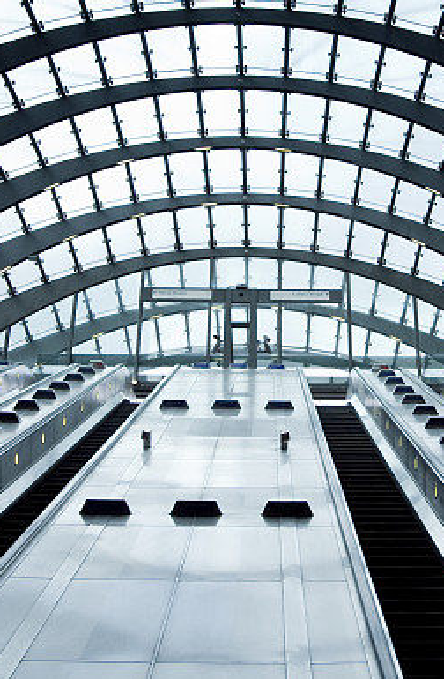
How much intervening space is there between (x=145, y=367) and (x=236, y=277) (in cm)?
628

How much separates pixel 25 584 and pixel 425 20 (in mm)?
21499

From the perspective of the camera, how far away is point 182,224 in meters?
38.5

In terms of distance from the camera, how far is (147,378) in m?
34.7

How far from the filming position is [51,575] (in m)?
8.77

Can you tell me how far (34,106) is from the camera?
29.0 metres

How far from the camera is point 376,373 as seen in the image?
1119 inches

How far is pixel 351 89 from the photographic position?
28.6 meters

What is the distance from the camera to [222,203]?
3663cm

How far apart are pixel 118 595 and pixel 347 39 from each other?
75.8 ft

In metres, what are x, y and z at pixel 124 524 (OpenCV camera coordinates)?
(-1.19, 2.24, 10.74)

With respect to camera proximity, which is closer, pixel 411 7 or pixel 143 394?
pixel 411 7

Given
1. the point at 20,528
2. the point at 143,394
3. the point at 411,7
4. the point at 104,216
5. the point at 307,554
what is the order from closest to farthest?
the point at 307,554 → the point at 20,528 → the point at 411,7 → the point at 143,394 → the point at 104,216

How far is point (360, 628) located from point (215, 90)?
26143mm

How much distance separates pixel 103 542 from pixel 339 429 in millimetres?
10859

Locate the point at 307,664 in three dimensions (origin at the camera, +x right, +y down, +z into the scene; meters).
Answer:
(0.67, 2.48, 6.74)

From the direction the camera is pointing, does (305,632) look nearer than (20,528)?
Yes

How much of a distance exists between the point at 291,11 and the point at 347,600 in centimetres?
2212

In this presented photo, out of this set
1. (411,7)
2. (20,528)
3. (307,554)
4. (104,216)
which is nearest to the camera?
(307,554)

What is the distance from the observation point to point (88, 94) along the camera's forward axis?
1153 inches

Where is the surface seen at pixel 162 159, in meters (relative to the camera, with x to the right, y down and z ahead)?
(-2.50, -7.62, 34.79)

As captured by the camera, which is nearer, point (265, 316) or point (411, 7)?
point (411, 7)

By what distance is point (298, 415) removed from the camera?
64.1ft
